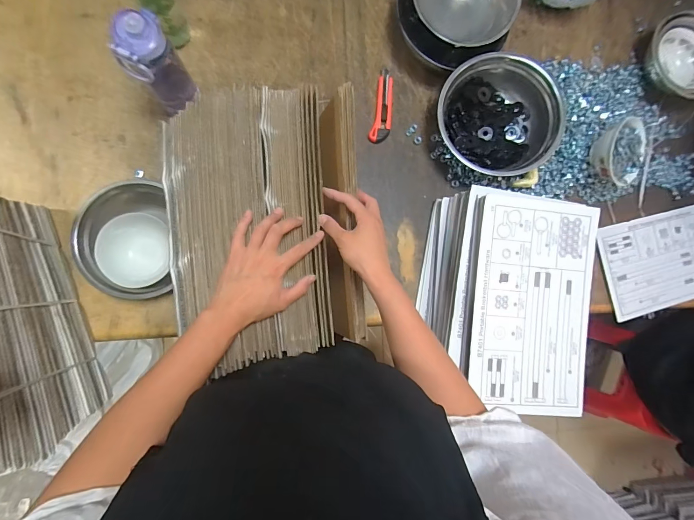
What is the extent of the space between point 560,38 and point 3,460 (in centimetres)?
129.3

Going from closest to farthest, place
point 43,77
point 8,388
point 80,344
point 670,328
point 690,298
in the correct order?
1. point 8,388
2. point 80,344
3. point 43,77
4. point 690,298
5. point 670,328

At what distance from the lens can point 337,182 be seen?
51.1cm

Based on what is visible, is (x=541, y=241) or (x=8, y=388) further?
(x=541, y=241)

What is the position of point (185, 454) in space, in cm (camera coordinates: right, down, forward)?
(-12.2, 14.7, 25.1)

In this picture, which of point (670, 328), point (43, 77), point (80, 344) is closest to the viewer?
point (80, 344)

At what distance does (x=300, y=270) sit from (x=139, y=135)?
18.88 inches

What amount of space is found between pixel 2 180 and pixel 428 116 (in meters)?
0.86

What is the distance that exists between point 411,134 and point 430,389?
0.57 m

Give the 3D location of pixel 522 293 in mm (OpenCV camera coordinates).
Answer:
(316, 60, 601)

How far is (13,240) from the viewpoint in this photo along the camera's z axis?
1.723 ft

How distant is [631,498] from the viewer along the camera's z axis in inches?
62.89

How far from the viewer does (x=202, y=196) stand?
0.46m

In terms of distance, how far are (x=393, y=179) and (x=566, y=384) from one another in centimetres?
51.9

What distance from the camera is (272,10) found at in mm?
719

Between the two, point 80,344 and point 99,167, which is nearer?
point 80,344

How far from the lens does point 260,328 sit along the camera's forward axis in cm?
46.3

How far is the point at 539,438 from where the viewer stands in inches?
12.82

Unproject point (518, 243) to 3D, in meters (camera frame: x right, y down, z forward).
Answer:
(0.310, -0.029, 0.605)

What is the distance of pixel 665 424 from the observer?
1010 millimetres

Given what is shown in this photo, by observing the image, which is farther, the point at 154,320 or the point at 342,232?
the point at 154,320

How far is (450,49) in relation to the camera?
72.0 cm

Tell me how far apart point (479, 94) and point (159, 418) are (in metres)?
0.80
